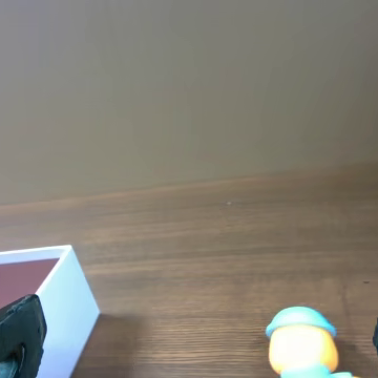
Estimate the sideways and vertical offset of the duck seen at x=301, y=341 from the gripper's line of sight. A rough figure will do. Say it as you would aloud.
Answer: Two inches to the right, five inches down
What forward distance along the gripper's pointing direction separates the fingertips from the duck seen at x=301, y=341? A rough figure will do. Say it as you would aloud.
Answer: Four inches
